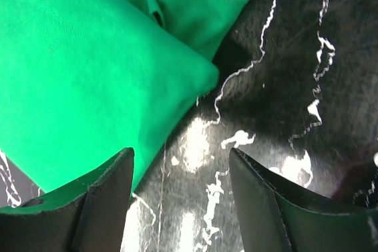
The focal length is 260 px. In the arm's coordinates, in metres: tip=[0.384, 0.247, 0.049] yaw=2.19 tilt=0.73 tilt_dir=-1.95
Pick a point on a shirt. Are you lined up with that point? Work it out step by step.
Shirt: at (61, 71)
Where the gripper would land if lowered straight down: (204, 135)
Error right in the image ≈ -0.093 m
Error up in the image ≈ 0.044 m
Image right, in the arm's axes = (cos(yaw), sin(yaw)) = (cos(2.19), sin(2.19)) = (-0.580, 0.814)
Image up, in the arm's axes = (-sin(yaw), cos(yaw)) = (-0.814, -0.580)
Move = error right × image right + error up × image up = -0.093 × (-0.580, 0.814) + 0.044 × (-0.814, -0.580) = (0.018, -0.101) m
Target = tip + move = (0.384, 0.247) + (0.018, -0.101) = (0.402, 0.146) m
Length of the move = √(0.018² + (-0.101)²) = 0.103 m
Lined up (within 0.02 m)? 0.103 ≥ 0.02, so no
